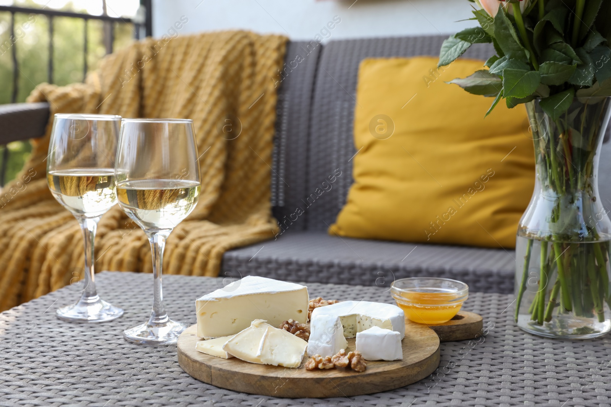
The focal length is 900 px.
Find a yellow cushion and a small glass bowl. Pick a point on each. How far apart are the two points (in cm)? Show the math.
Yellow cushion: pixel (435, 159), depth ~ 162.0 cm
Small glass bowl: pixel (429, 298), depth ~ 92.1 cm
Offset across the image ~ 20.7 cm
Depth offset = 162.0 - 92.1 = 69.9 cm
Distance = sqrt(offset across the image**2 + depth offset**2) = sqrt(20.7**2 + 69.9**2) = 72.9 cm
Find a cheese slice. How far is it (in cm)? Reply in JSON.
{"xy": [249, 305], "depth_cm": 87.8}
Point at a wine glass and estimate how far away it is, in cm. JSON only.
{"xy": [157, 199], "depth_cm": 87.5}
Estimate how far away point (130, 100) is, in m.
1.948
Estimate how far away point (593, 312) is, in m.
0.940
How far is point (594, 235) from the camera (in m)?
0.939
